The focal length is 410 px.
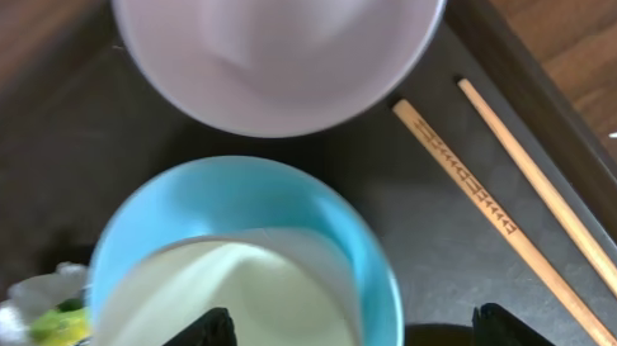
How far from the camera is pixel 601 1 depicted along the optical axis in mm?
160

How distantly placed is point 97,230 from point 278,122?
0.124 m

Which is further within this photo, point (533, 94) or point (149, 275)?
point (533, 94)

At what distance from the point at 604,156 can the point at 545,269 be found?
0.053 metres

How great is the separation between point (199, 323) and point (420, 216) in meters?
0.118

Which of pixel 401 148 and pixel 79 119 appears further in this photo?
pixel 79 119

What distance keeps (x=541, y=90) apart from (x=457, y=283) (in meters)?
0.090

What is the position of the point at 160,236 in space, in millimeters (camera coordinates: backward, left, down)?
(-165, 57, 25)

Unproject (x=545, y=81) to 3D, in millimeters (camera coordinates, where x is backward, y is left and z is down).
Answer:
(-165, -100, -39)

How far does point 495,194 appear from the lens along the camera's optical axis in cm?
16.8

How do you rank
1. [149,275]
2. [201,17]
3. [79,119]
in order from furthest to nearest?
[79,119], [201,17], [149,275]

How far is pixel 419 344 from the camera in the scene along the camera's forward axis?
179 mm

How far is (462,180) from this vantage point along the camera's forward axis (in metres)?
0.168

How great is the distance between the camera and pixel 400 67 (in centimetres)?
13.4

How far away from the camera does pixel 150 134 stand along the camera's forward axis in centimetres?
20.8

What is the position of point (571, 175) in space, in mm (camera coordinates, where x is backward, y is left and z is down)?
(-161, -109, 1)

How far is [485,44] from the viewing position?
169 millimetres

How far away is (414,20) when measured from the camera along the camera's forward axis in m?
0.135

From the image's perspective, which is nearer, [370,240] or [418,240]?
[370,240]

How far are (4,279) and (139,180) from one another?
95 millimetres

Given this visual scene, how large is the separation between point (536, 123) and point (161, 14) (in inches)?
6.11

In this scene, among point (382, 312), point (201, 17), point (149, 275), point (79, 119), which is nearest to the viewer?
point (149, 275)

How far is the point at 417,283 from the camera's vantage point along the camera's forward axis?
17.9cm
